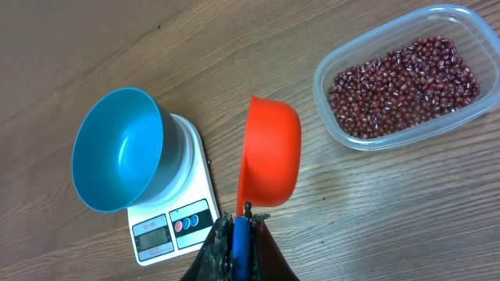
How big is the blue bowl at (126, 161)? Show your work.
True size ≈ 16.8 cm
Edges: (79, 196), (165, 110)
Size in the image = √((165 − 79)² + (196 − 110)²) = 122 px
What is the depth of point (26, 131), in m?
0.627
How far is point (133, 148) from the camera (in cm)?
40.5
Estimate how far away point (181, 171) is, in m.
0.360
